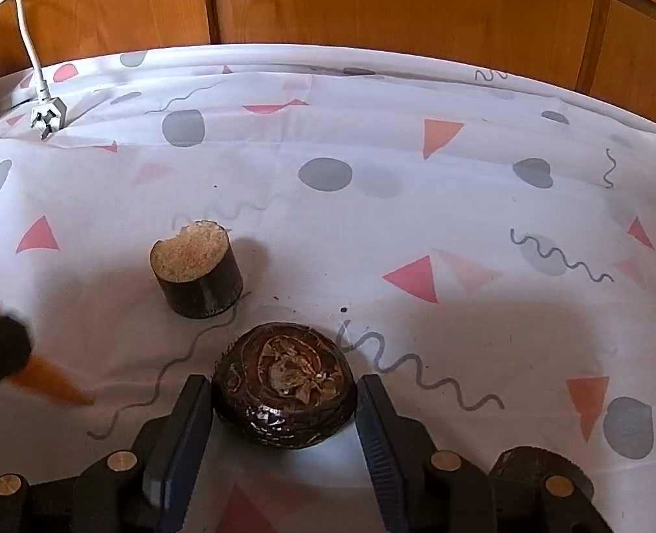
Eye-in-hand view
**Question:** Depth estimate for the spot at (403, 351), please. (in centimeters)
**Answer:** Somewhere near 14.4 cm.

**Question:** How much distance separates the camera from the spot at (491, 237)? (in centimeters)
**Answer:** 19.6 cm from the camera.

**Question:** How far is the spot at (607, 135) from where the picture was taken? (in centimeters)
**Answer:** Approximately 30.1 cm.

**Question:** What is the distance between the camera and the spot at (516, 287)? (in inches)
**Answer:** Roughly 6.8 in.

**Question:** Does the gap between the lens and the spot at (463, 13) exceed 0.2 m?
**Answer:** yes

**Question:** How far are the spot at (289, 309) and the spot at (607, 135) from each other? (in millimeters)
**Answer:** About 353 mm.

